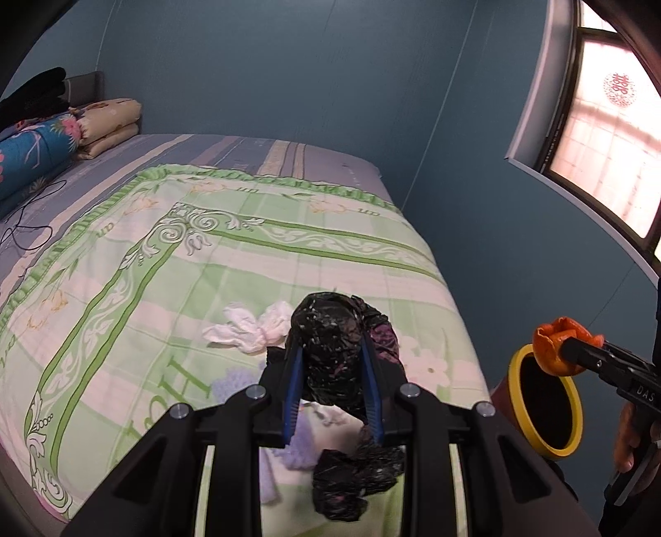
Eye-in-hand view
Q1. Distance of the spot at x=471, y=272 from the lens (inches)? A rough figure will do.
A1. 37

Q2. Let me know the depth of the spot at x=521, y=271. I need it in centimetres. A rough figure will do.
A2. 68

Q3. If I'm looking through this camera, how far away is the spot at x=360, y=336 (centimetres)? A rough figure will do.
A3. 11

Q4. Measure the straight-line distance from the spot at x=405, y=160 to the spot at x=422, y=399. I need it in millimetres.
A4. 1762

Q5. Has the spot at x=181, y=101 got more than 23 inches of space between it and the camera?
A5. yes

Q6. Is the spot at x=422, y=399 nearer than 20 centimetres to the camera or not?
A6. yes

